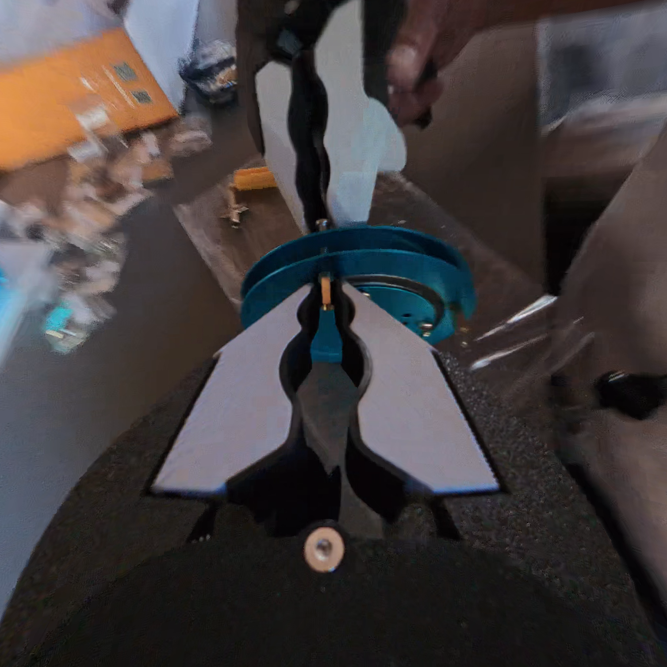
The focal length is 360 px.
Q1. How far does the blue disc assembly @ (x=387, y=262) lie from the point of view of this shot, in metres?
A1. 0.140 m.

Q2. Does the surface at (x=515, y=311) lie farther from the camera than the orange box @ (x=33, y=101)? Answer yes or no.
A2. No.

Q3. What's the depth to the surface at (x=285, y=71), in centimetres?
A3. The camera is 16.0 cm from the surface at (x=285, y=71).

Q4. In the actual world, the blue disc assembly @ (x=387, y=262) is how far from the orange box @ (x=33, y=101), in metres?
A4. About 0.444 m apart.

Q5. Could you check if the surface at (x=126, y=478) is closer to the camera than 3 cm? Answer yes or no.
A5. No.

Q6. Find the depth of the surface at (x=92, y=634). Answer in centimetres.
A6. Approximately 4.5 cm.

